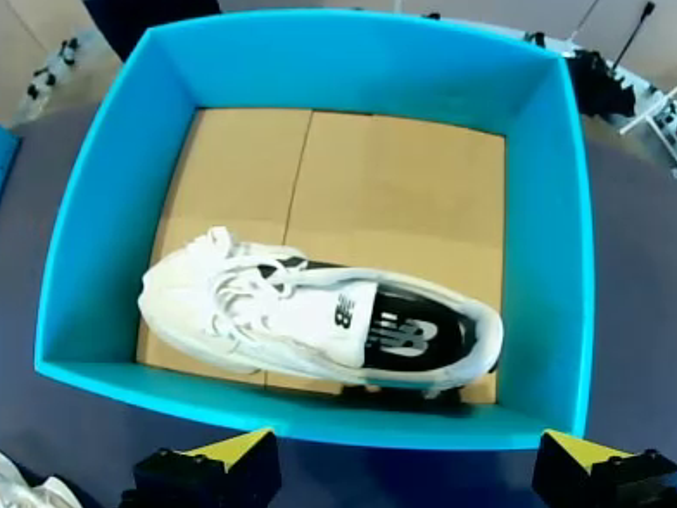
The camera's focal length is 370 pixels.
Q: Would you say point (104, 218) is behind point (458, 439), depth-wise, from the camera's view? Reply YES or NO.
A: YES
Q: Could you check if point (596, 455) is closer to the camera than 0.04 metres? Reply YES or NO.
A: NO
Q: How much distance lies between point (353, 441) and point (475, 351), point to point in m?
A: Straight line: 0.09 metres.
